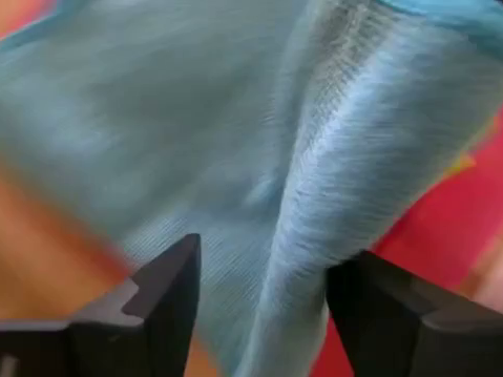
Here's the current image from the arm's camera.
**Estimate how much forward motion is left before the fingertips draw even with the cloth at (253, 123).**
0.116 meters

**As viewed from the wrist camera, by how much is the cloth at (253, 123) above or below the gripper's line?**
up by 0.020 meters

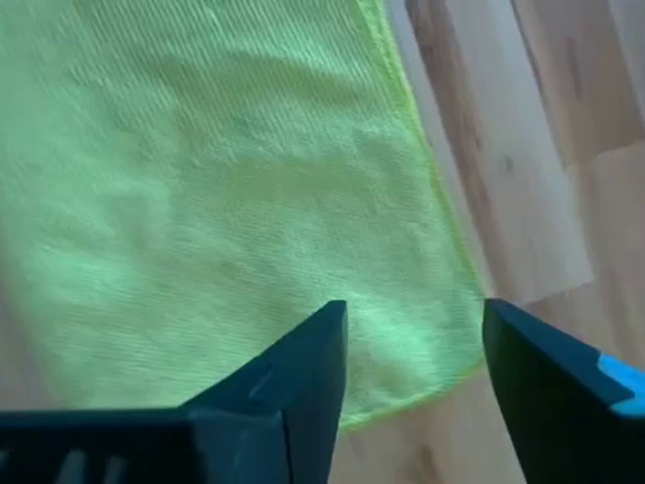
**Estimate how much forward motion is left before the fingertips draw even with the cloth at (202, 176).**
0.061 meters

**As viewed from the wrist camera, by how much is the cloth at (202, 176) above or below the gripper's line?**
up by 0.023 meters

